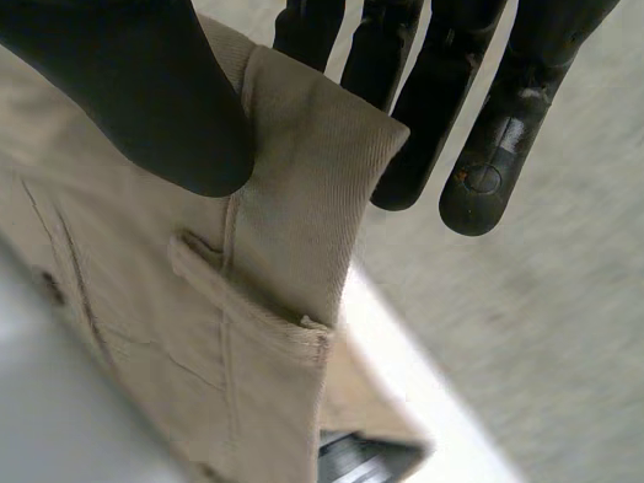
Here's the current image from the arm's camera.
| distance from camera to the spot at pixel (436, 418) (millimeters) | 599 |
| depth reading for the spot at pixel (606, 471) (millimeters) | 612 |
| front-most of the spot at pixel (642, 172), the spot at pixel (366, 256) | spot at pixel (642, 172) |
| straight-line distance the spot at pixel (436, 418) to the spot at pixel (554, 423) (millimeters) | 161 |
| estimated depth of the spot at pixel (554, 423) (millimeters) | 625 |
| measured depth of the spot at pixel (473, 250) (millimeters) | 629 |
| the spot at pixel (583, 133) depth (millimeters) | 570 |
